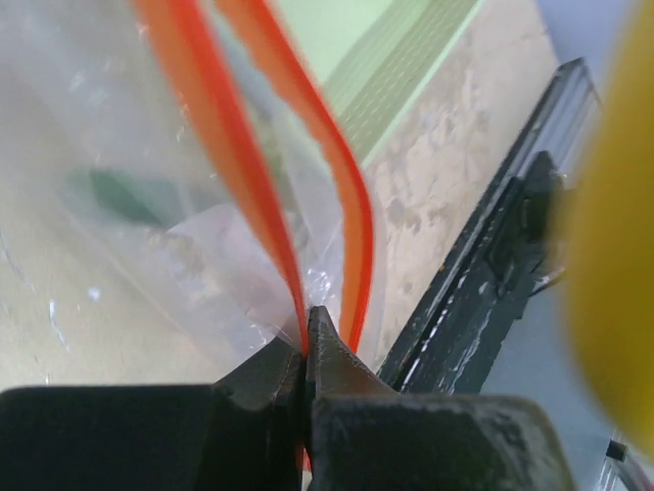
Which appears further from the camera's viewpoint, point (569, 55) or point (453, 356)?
point (569, 55)

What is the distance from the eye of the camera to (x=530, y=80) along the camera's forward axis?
0.536m

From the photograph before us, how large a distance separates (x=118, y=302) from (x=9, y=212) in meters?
0.075

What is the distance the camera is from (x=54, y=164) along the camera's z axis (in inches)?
8.99

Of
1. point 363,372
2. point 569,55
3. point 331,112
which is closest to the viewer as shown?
point 363,372

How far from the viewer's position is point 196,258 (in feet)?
0.909

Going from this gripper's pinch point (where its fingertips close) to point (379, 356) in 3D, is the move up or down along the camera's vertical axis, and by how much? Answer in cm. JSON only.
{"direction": "down", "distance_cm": 7.7}

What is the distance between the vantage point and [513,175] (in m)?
0.507

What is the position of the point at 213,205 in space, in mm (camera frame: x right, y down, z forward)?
(-86, -32, 287)

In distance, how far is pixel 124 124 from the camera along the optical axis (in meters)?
0.256

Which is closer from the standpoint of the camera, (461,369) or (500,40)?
(461,369)

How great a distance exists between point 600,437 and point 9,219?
0.846 metres

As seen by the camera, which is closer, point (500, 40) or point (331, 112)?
point (331, 112)

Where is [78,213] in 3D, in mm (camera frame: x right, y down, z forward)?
(-152, -21, 235)

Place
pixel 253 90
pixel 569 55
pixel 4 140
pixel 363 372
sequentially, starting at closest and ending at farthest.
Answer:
1. pixel 363 372
2. pixel 4 140
3. pixel 253 90
4. pixel 569 55

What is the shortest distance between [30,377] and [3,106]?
0.150 m

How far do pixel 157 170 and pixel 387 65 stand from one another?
23.5cm

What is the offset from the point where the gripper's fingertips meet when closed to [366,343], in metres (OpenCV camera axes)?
(0.040, 0.062, 0.219)

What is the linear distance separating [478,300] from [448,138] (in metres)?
0.187

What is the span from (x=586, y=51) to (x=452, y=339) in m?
0.495

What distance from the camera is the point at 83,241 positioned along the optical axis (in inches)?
9.28

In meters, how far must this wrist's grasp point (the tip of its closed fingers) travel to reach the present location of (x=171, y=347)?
0.159

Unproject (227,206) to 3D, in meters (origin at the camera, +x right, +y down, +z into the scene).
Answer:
(-0.077, -0.032, 0.294)

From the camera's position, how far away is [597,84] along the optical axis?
2.087ft

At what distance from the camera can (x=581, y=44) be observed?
587 mm

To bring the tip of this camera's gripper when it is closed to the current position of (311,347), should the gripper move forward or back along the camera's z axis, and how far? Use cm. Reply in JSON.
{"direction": "back", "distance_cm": 4.5}

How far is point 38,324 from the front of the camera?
222 mm
